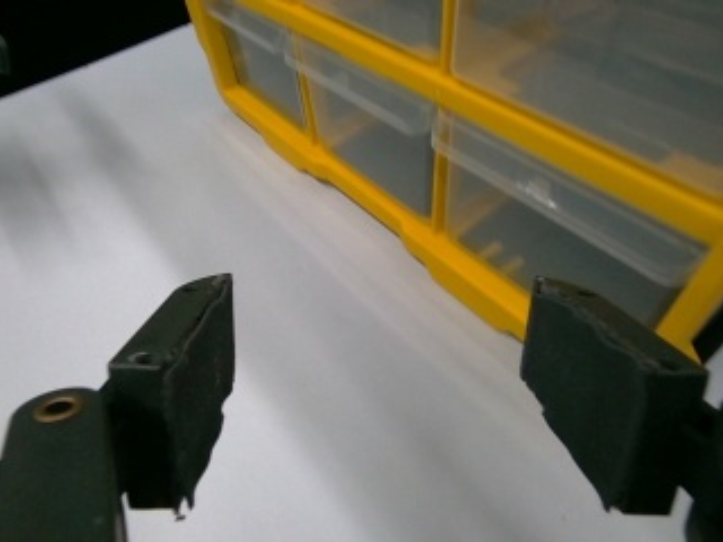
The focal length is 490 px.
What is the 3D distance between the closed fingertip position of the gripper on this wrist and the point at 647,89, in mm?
109

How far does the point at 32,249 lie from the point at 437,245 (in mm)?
287

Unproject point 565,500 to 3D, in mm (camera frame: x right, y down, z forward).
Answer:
(85, 96, 210)

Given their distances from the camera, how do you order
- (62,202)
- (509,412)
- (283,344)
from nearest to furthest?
1. (509,412)
2. (283,344)
3. (62,202)

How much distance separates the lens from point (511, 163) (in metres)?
0.202

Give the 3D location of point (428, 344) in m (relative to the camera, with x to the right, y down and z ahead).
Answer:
(0.035, 0.039, 0.264)

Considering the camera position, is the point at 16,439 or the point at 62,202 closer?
the point at 16,439

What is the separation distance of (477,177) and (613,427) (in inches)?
6.70

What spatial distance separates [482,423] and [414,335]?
0.057m

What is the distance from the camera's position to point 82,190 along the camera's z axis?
381mm

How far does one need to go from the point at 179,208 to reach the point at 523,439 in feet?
0.894

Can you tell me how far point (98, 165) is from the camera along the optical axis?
15.75 inches

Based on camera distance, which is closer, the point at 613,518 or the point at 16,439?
the point at 16,439

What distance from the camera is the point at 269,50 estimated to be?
0.304m

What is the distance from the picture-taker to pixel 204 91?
0.462 m

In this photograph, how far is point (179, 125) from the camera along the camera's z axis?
429 mm

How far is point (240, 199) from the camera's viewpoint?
35.4 centimetres

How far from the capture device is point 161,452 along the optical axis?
0.069 m

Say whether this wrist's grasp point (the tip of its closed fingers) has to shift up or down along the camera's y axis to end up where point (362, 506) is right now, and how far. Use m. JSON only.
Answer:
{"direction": "down", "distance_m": 0.096}

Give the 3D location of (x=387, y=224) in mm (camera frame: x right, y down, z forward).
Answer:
(15, -29, 306)

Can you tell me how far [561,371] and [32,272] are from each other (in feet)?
1.160

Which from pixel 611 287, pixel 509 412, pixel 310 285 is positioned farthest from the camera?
pixel 310 285

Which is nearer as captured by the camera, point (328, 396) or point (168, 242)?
point (328, 396)

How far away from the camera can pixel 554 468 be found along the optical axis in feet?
0.716

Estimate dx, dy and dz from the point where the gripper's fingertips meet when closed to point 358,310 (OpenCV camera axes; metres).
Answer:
(-0.004, 0.016, 0.169)

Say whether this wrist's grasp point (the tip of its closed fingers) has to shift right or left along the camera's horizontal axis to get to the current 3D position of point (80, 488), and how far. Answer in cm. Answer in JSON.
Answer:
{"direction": "left", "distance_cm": 3.2}

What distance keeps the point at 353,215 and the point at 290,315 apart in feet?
0.286
